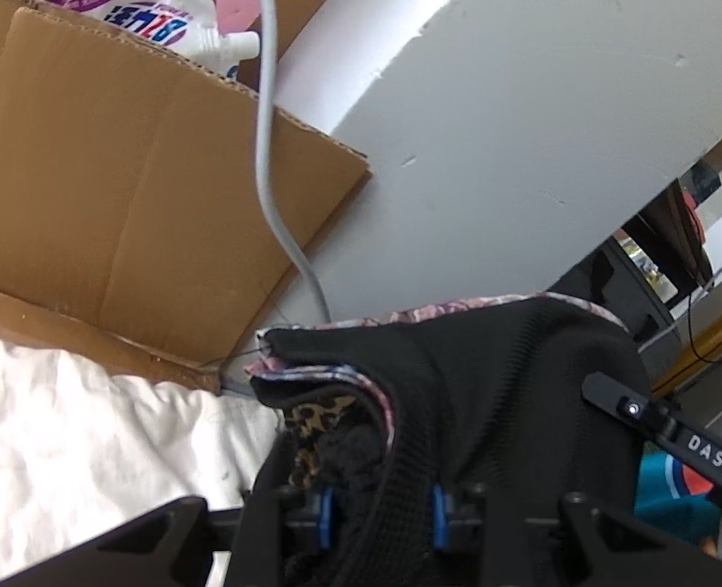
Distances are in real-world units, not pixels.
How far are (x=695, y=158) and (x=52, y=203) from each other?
1.505 feet

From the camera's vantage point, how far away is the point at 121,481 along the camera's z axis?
21.4 cm

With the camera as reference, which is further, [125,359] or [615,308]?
[615,308]

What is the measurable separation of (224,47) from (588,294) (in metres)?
0.545

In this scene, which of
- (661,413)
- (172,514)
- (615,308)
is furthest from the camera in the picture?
(615,308)

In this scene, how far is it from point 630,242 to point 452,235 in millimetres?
468

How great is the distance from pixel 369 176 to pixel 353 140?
2.3 cm

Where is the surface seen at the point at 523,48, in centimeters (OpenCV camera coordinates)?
(8.8, -14.2, 20.9)

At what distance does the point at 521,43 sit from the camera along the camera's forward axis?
0.680 ft

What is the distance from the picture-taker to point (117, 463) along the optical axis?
21.8cm

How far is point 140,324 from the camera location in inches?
11.88

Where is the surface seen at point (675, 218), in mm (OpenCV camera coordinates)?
(380, -109, 436)

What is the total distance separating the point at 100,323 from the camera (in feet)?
0.973

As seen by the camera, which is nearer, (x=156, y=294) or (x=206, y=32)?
(x=206, y=32)

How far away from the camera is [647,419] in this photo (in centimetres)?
16.6

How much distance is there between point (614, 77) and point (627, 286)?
44.1cm

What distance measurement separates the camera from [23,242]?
237mm

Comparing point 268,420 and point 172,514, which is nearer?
point 172,514

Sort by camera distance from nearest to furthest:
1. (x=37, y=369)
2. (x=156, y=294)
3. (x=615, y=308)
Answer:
(x=37, y=369) < (x=156, y=294) < (x=615, y=308)

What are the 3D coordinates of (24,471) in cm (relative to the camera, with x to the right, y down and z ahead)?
(-20.0, 9.3, 18.6)

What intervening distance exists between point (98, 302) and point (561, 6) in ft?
1.165

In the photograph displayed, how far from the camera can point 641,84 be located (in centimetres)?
22.4

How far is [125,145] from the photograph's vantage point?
20.8cm
